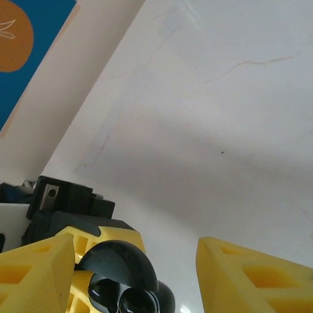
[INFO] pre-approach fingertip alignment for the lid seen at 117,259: 0 inches to the left; 1 inch down
